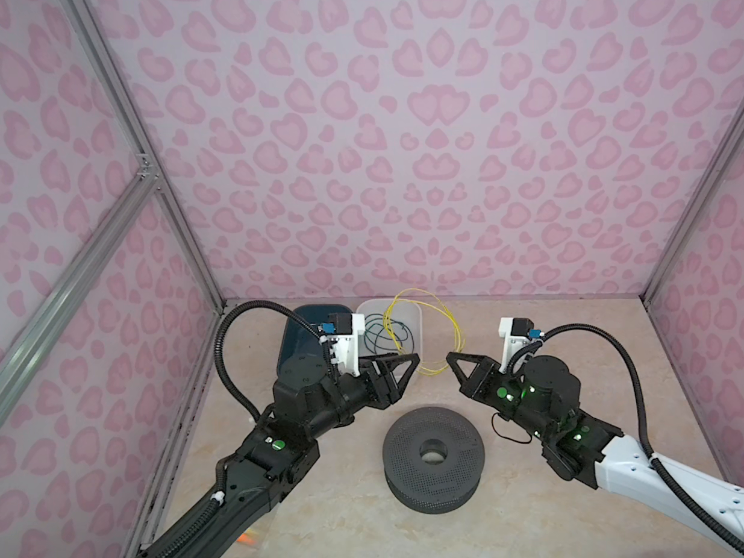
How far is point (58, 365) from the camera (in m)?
0.729
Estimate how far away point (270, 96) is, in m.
0.869
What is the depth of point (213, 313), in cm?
126.2
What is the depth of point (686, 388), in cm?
110.0
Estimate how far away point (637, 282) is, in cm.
124.3
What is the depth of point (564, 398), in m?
0.557
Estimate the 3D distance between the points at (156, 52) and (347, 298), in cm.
66.4
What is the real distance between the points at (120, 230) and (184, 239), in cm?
25.7
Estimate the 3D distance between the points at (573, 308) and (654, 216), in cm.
29.2
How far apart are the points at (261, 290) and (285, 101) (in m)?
0.524
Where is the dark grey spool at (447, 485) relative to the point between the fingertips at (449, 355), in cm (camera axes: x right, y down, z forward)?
0.4, 24.5, 7.7
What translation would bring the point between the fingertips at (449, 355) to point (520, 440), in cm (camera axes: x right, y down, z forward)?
10.3, 12.7, -7.0
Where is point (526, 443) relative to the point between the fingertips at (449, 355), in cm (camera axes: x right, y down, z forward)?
11.1, 13.2, -7.2
